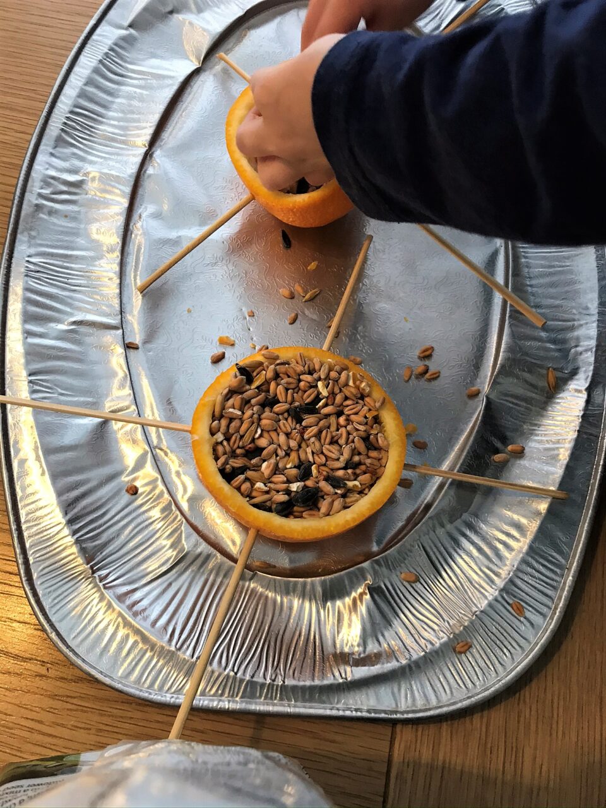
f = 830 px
the wooden skewer at column 249, row 543 overall length:
19.1 centimeters.
the orange filled with seed at column 298, row 443_width:
8.3 centimeters.
required jaw opening for the wooden skewer at column 249, row 543:
0.3 centimeters.
